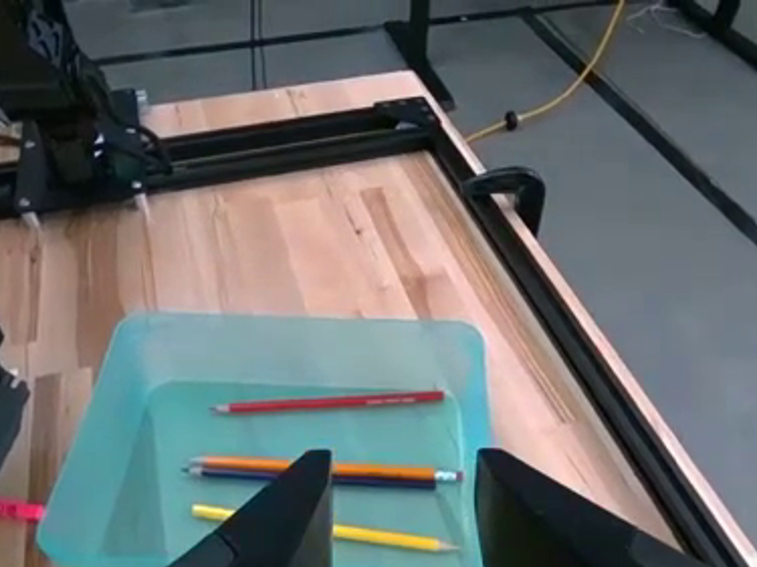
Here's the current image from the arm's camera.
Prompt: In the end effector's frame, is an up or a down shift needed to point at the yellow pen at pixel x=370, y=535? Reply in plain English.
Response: In the gripper's own frame, the vertical direction toward the yellow pen at pixel x=370, y=535 is down.

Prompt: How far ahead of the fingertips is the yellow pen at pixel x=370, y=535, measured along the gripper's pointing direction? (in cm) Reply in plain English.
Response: The forward offset of the yellow pen at pixel x=370, y=535 from the gripper's fingertips along the tool axis is 26.2 centimetres.

